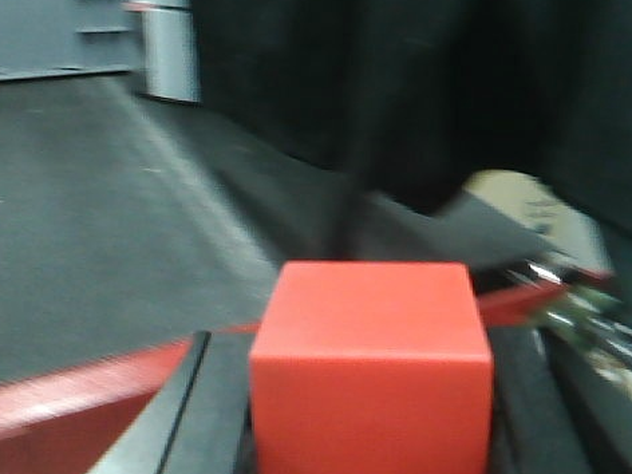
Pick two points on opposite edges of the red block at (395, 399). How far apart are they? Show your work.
Actual size ≈ 3.1 cm
Edge pixels: (252, 399), (490, 399)
Apparent size = 490 - 252 = 238 px
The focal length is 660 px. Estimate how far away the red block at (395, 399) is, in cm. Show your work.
Distance from the camera = focal length * actual size / apparent size = 660 * 3.1 / 238 = 8.6 cm
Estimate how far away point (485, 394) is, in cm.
8.6
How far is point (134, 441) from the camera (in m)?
0.081
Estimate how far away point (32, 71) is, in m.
1.071
